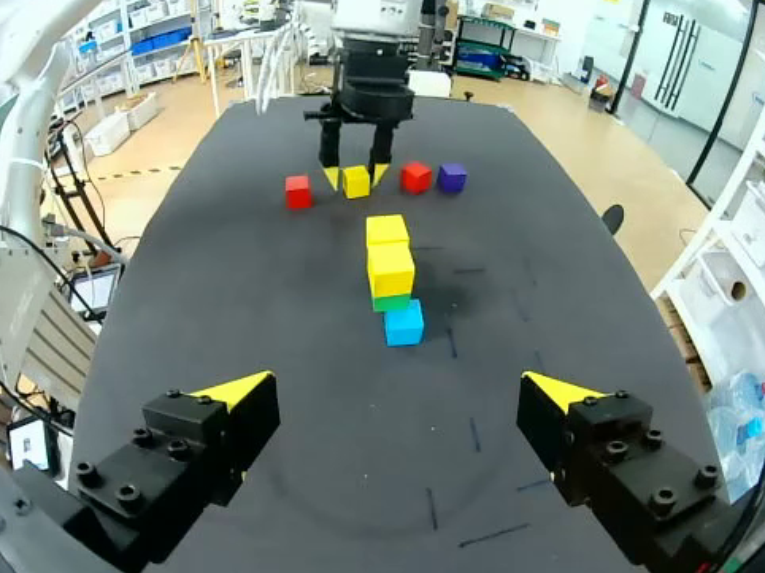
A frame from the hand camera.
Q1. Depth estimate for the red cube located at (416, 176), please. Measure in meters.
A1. 0.440 m.

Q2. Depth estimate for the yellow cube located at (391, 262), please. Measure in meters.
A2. 0.245 m.

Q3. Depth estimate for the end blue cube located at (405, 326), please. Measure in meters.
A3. 0.280 m.

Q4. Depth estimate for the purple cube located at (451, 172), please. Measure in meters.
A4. 0.452 m.

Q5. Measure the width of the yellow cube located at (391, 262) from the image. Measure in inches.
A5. 1.3 in.

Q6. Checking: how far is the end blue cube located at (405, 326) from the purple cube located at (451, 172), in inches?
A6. 10.0 in.

